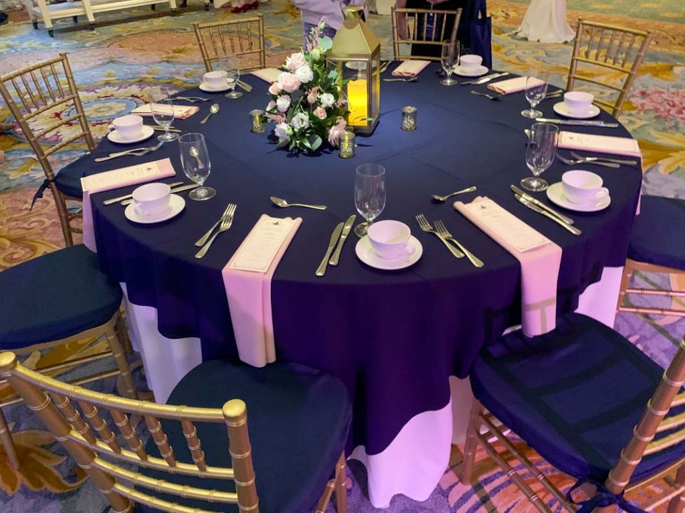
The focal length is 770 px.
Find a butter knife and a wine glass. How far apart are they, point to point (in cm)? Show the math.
Butter knife: pixel (548, 216), depth: about 183.4 cm
Wine glass: pixel (369, 194), depth: about 176.4 cm
Gap in the image plane: about 43.2 cm
Depth gap = 183.4 - 176.4 = 7.0 cm
Distance = sqrt(gap in the image plane^2 + depth gap^2) = sqrt(43.2^2 + 7.0^2) = 43.8 cm
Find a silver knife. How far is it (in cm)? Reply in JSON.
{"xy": [577, 122], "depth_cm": 229.4}
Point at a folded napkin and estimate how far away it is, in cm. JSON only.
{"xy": [257, 287], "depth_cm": 168.0}
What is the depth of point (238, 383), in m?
1.751
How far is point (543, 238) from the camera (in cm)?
174.8
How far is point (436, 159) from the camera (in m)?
2.109
